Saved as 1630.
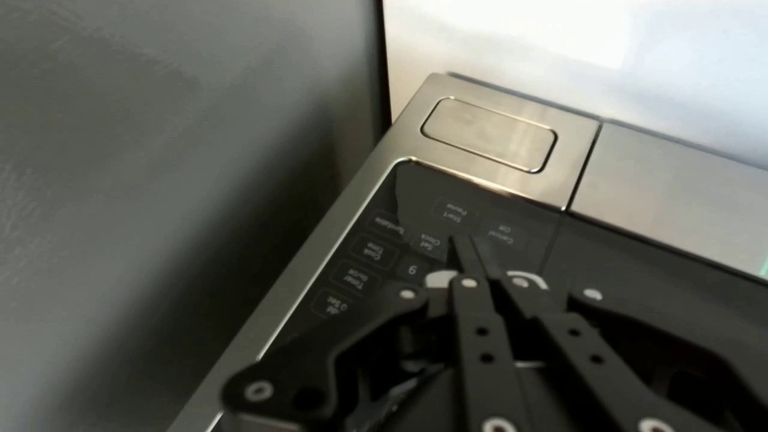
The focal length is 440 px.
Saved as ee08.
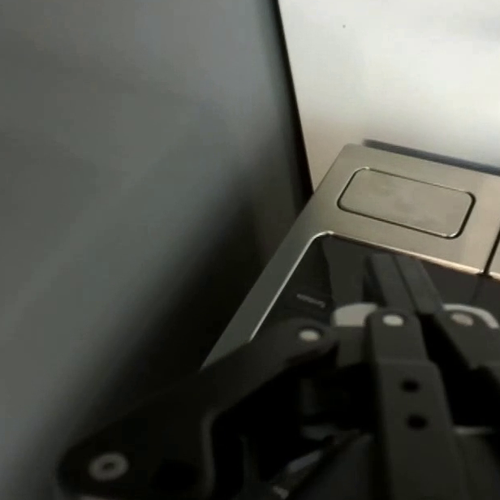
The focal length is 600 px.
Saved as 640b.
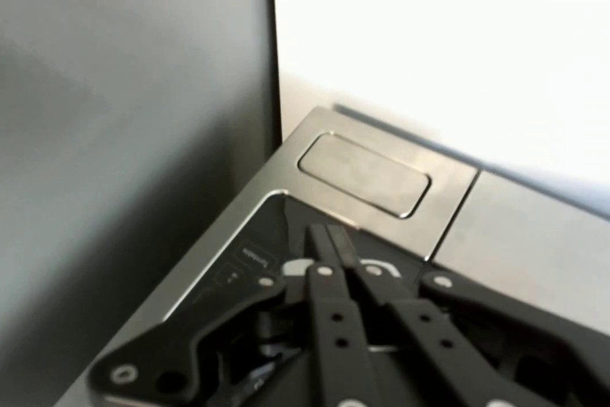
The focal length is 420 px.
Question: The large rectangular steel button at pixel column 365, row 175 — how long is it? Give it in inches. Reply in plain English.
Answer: 2.5 inches end to end.

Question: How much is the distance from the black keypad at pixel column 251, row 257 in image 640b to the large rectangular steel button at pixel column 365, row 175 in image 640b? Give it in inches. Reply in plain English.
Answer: About 2.9 inches apart.

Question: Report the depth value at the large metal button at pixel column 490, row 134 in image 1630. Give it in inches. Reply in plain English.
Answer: 8.8 inches, roughly.

